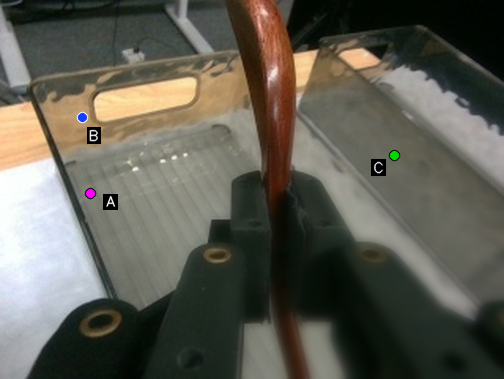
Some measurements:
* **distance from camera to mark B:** 234 mm
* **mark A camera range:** 243 mm
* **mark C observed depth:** 285 mm
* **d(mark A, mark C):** 240 mm
